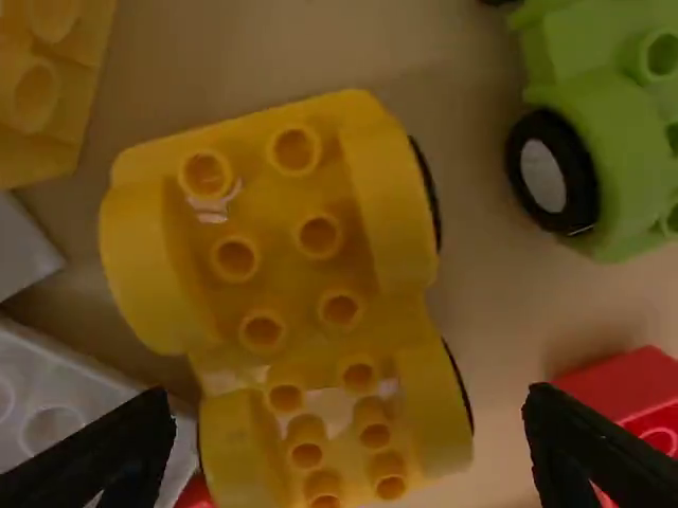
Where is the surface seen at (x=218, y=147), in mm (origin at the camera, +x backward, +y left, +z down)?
(-76, 24, -20)

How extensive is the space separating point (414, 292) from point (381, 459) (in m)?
0.04

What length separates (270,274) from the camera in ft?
0.26

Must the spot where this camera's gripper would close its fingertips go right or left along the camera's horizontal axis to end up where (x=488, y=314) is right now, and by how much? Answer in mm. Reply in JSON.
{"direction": "right", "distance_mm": 38}

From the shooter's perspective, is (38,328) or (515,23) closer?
(515,23)

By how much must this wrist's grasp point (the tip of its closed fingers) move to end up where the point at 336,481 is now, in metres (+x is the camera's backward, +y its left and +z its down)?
(0.000, 0.003, 0.017)

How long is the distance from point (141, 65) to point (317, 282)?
0.196ft

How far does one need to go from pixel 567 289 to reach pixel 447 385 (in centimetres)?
5.2

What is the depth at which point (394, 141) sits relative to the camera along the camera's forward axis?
69 millimetres

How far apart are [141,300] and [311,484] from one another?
58mm

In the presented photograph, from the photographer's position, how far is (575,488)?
0.262 ft

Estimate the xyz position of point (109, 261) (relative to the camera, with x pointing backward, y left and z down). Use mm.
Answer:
(-69, 40, 1)

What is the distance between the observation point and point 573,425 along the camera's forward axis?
0.07 metres

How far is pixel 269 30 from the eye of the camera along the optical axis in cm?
8.7

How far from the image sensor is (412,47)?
3.57 inches

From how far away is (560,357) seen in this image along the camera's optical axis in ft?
0.39

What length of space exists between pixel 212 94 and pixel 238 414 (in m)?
0.07

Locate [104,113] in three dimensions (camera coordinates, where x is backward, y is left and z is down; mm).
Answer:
(-89, 53, -31)

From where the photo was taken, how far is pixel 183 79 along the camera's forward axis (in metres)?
0.09

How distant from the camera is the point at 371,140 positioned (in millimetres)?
70

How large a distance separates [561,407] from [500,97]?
0.226ft

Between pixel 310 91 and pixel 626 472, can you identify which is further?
pixel 310 91

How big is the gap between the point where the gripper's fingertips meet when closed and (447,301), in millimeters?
38

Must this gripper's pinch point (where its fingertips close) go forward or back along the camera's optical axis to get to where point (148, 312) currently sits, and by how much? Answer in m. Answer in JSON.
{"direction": "back", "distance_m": 0.023}
